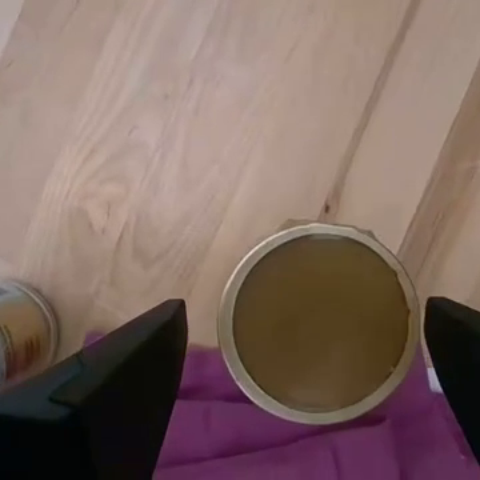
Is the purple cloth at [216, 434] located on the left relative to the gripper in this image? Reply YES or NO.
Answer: YES.
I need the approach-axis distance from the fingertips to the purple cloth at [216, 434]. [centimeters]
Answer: 6.9
